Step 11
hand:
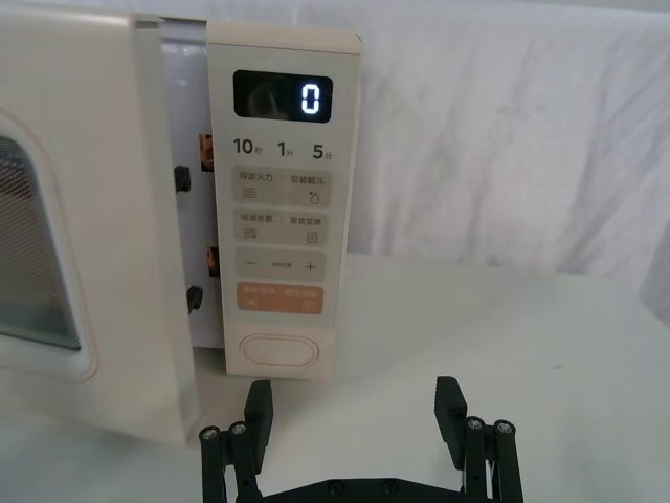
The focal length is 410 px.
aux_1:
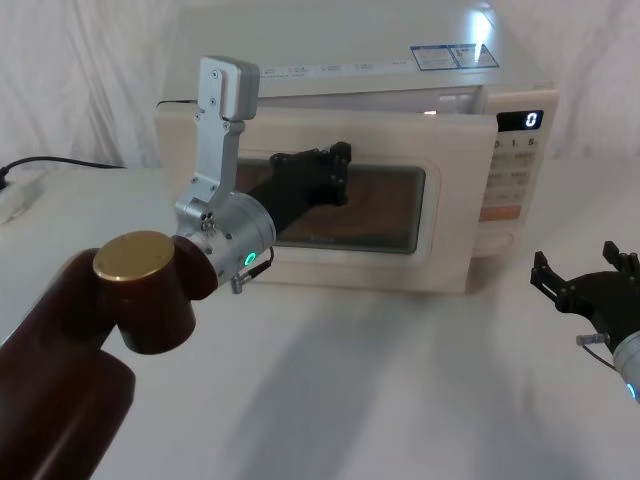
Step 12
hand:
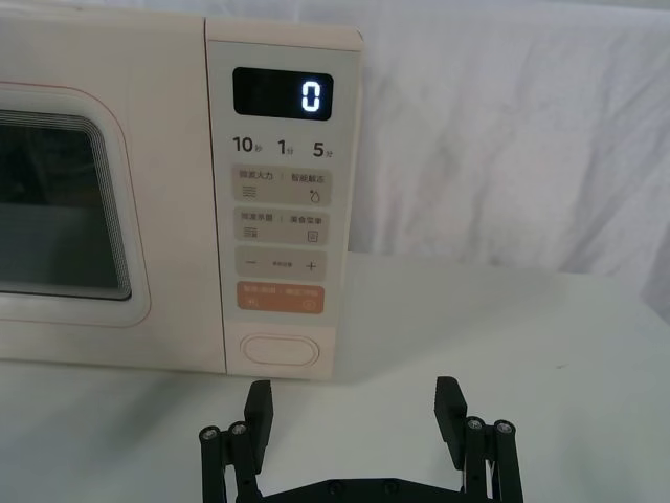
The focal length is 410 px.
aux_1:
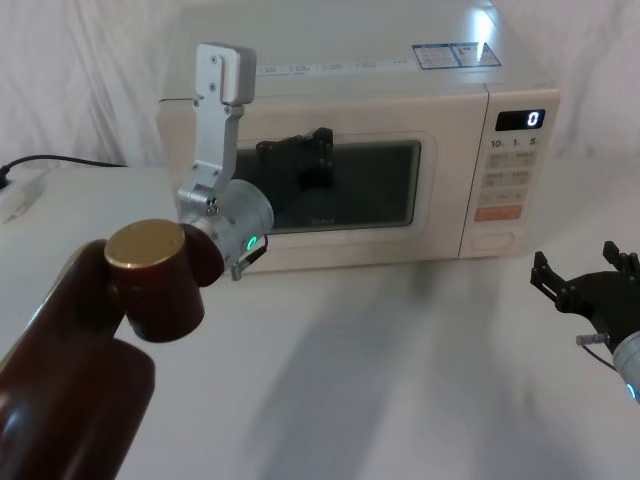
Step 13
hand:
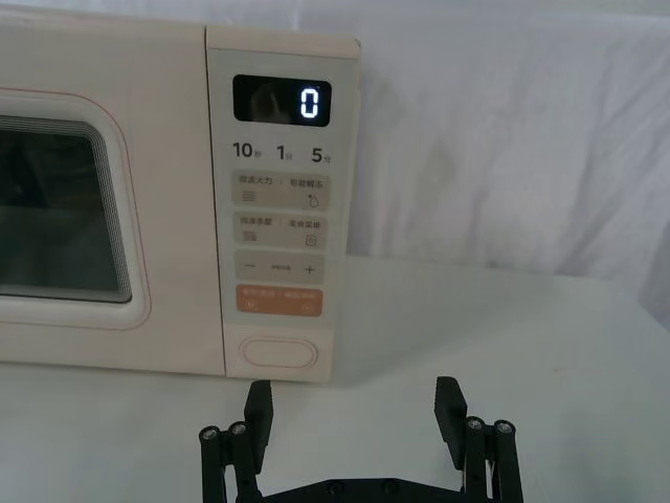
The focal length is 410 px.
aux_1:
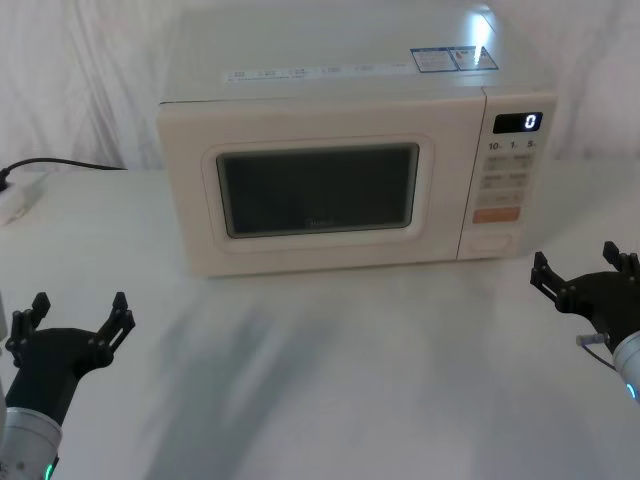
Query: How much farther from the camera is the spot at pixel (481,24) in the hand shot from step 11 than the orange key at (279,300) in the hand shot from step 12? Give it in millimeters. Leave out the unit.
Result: 181
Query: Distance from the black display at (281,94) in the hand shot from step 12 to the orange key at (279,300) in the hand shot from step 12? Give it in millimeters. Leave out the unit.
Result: 148
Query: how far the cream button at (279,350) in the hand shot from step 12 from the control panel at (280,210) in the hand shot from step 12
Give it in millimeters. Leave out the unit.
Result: 124
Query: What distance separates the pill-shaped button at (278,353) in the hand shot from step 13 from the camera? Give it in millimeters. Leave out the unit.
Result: 343
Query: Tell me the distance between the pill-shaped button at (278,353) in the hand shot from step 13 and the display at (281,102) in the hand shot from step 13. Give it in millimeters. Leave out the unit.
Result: 199
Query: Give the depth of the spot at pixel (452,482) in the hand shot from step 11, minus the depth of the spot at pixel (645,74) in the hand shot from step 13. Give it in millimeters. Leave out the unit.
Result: -218
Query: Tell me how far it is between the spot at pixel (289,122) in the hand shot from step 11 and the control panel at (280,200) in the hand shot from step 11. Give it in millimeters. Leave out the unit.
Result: 51
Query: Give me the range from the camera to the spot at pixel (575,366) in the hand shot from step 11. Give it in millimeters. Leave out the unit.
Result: 412
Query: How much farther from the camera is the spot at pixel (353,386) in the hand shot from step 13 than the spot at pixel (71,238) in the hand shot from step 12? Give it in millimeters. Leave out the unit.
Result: 72
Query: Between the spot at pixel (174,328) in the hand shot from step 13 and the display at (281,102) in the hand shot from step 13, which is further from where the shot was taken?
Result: spot at pixel (174,328) in the hand shot from step 13
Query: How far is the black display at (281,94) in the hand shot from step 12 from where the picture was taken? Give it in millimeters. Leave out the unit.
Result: 243
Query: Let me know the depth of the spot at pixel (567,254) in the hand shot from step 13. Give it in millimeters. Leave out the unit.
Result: 624
